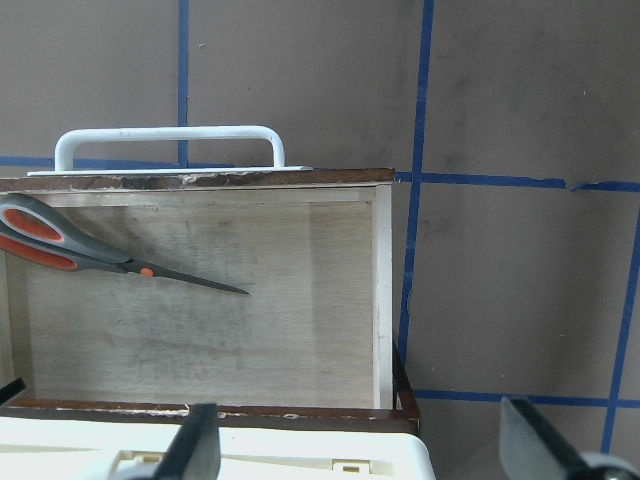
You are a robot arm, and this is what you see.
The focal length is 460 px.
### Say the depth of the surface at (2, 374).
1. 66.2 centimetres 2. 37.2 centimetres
2

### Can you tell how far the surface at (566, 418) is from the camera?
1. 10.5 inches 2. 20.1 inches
2

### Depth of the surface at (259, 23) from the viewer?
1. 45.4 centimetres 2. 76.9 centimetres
1

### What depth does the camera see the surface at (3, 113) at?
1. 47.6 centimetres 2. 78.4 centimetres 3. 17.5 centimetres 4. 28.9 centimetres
1

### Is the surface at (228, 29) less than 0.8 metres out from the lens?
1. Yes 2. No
1

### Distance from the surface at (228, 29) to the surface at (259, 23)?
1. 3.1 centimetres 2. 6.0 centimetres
1

